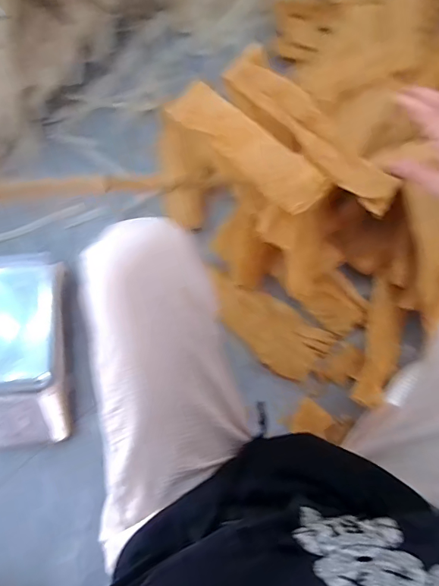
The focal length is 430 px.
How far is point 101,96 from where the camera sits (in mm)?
950

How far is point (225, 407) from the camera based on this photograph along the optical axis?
1.478ft

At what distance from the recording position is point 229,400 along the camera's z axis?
45.5 cm

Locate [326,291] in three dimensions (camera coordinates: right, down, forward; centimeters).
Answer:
(19.7, 0.0, 79.3)

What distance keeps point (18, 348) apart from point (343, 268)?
60.5 centimetres

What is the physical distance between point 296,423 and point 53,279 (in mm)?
498

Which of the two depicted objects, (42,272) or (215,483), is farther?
(42,272)

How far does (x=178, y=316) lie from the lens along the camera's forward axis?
0.401m

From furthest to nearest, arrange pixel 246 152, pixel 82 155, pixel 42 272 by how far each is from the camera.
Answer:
pixel 82 155
pixel 42 272
pixel 246 152

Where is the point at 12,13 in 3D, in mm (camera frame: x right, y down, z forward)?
(-361, -483, 779)

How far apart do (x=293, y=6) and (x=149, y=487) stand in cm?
103.5

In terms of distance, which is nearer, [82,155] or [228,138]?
[228,138]

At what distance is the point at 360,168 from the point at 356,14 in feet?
1.383

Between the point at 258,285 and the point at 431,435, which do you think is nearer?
the point at 431,435

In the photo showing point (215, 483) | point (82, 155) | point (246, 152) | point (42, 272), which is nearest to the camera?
point (215, 483)

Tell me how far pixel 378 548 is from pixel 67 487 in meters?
0.674

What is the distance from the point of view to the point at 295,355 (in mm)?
772

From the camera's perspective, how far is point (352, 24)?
91.3 cm

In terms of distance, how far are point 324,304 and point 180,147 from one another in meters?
0.397

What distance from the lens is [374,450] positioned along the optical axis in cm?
45.5

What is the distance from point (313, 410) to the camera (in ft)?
2.449

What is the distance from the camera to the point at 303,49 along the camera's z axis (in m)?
0.933

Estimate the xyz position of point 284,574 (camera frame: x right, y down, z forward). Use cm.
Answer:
(3.5, 14.9, 21.4)
